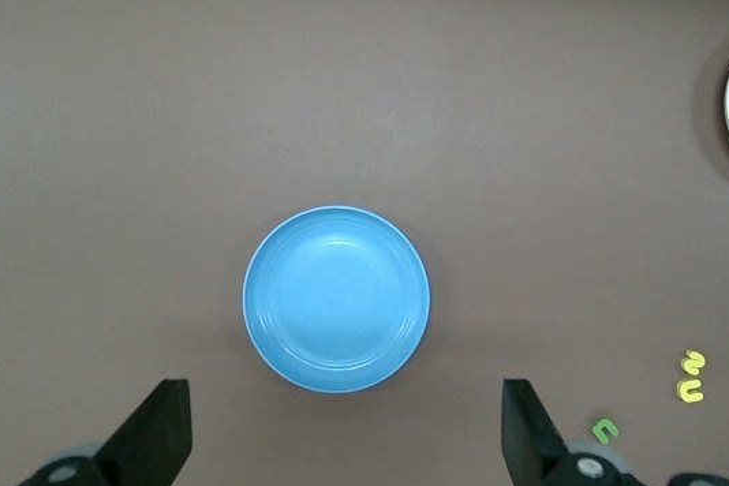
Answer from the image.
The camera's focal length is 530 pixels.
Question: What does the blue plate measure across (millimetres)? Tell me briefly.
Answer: From the image, the width of the blue plate is estimated at 198 millimeters.

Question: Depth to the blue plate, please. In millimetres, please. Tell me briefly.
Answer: Along the camera's viewing axis, the blue plate is 577 millimeters out.

